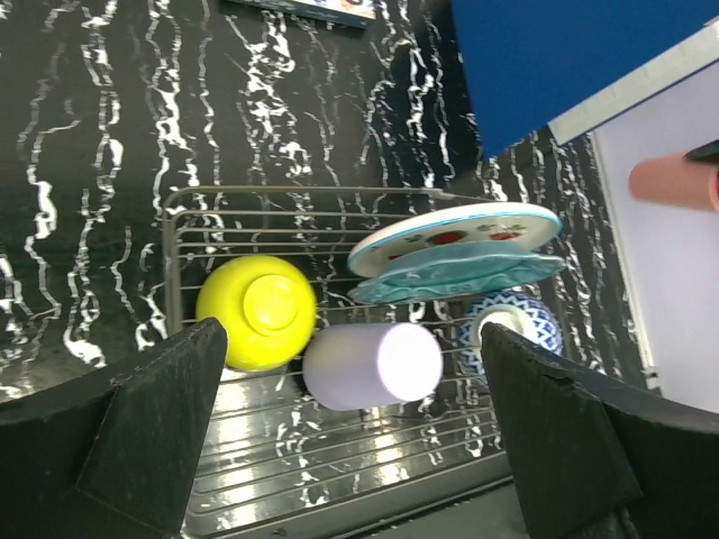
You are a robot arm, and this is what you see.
Need depth of point (566, 248) from the camera.
A. 486 mm B. 691 mm
Answer: B
Is point (516, 126) at less than 270 mm from the camera?
A. Yes B. No
Answer: B
Point (434, 233) further away than point (270, 234)?
A. Yes B. No
Answer: B
Need depth of point (181, 90) from the camera.
A. 459 mm B. 251 mm
Answer: A
Estimate the camera's range to point (301, 154).
A. 509 mm B. 715 mm
Answer: A
Estimate the camera's range to point (661, 487).
A. 64 mm B. 113 mm
Answer: A
Point (566, 248) and point (181, 90): distance?
A. 586 mm B. 1871 mm C. 3344 mm D. 1047 mm
Answer: A
